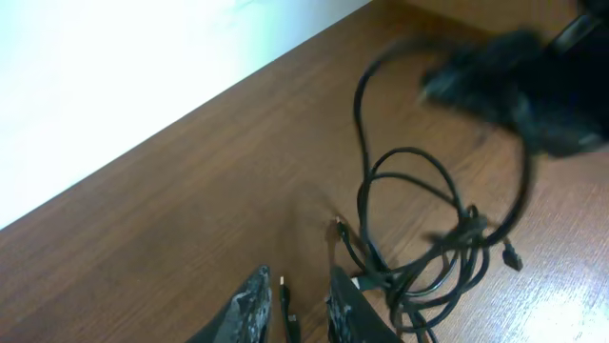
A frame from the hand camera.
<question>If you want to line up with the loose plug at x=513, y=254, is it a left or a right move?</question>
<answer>right</answer>
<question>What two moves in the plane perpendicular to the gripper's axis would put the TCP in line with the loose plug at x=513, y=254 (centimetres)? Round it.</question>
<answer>right by 27 centimetres and down by 19 centimetres</answer>
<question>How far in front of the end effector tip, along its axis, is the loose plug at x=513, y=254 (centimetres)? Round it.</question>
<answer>23 centimetres</answer>
